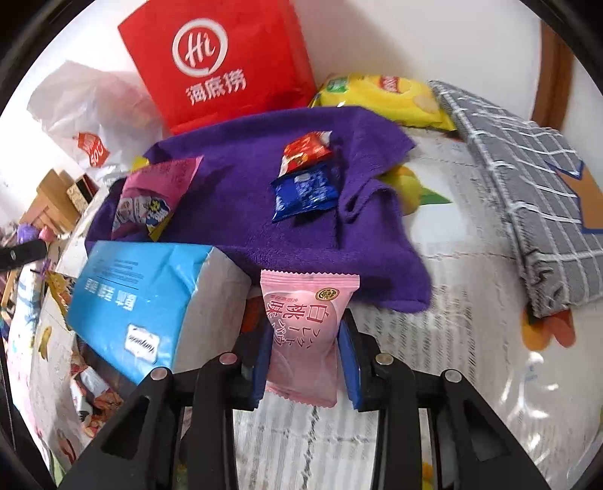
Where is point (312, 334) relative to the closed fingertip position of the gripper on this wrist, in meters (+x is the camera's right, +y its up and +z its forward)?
(0.002, 0.001, -0.028)

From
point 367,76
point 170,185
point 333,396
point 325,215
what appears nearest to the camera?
point 333,396

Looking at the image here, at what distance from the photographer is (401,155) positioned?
19.3 cm

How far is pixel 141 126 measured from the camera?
27.1cm

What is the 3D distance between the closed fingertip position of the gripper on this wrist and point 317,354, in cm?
3.2

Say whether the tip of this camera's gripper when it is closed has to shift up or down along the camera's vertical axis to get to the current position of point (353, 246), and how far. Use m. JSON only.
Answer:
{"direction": "up", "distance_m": 0.042}

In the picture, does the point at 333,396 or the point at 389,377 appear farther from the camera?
the point at 333,396

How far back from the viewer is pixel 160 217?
194 millimetres

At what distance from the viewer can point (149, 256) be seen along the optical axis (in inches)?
4.56

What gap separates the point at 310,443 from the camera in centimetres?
10.1

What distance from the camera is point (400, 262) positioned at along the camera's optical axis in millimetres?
126

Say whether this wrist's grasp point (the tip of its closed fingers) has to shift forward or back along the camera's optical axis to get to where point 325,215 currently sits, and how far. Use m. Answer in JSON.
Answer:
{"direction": "forward", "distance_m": 0.042}

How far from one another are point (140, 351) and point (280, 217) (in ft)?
0.420

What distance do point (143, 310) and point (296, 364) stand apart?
3.30 inches

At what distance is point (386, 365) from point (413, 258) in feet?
0.262

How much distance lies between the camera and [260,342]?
0.085 meters

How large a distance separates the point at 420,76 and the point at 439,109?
118 millimetres

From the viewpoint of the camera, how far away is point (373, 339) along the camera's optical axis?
0.087 meters

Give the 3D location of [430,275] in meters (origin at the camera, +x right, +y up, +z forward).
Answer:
(0.084, -0.013, 0.141)

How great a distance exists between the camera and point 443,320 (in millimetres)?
124

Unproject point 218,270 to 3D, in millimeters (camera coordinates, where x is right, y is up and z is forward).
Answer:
(-48, -8, 120)

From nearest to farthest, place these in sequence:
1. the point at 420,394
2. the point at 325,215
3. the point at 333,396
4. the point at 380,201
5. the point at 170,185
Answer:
1. the point at 420,394
2. the point at 333,396
3. the point at 380,201
4. the point at 325,215
5. the point at 170,185

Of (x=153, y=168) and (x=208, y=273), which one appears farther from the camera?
(x=153, y=168)

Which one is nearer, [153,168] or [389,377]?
[389,377]

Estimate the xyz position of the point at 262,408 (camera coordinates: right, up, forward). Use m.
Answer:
(-0.026, -0.092, 0.117)

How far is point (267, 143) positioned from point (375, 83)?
169 millimetres

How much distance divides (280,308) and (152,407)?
7.2 cm
